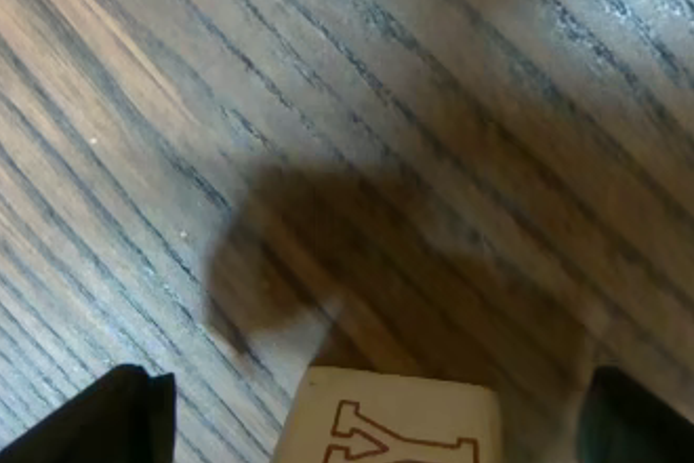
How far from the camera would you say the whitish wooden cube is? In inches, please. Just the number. 3.4
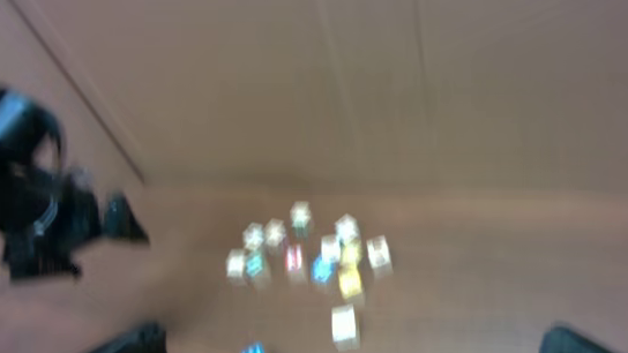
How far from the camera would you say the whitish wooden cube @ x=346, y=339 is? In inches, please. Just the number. 19.6
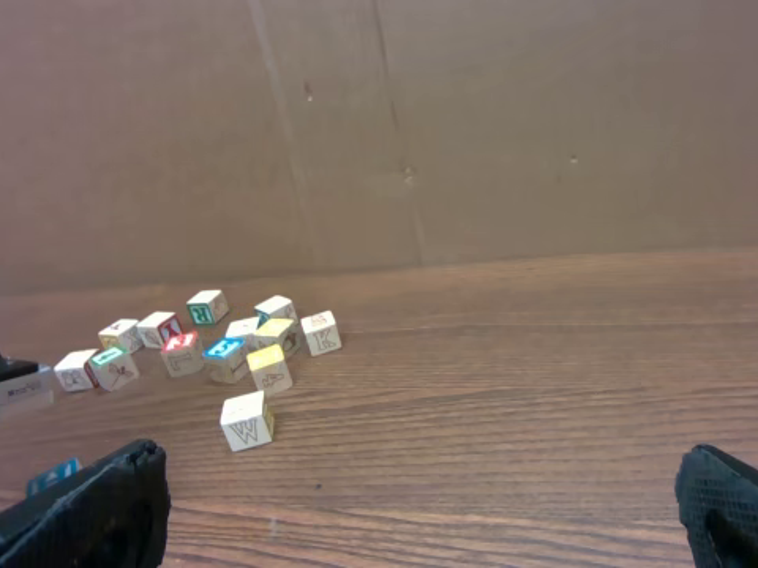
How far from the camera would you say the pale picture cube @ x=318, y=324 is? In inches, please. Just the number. 19.5
